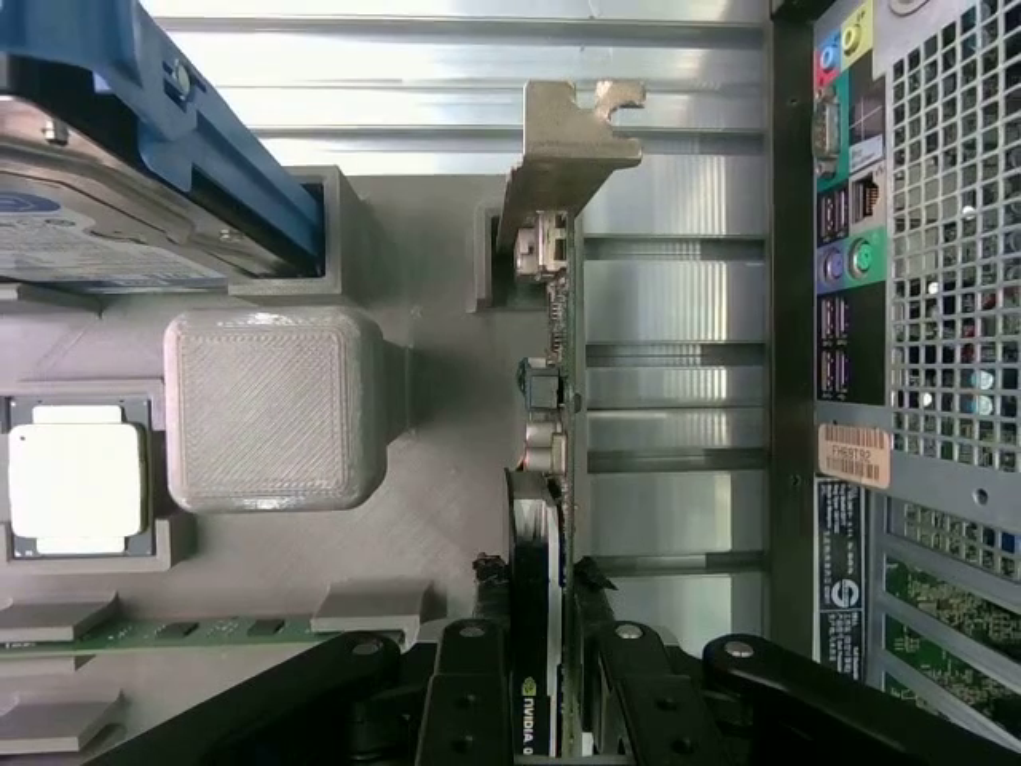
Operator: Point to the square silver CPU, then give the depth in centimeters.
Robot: (70, 487), 20.6 cm
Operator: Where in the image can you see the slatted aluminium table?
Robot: (670, 305)
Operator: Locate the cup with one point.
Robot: I can't find the cup in this picture.
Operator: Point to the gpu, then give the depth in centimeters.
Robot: (543, 463), 15.4 cm
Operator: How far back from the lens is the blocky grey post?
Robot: 8.5 cm
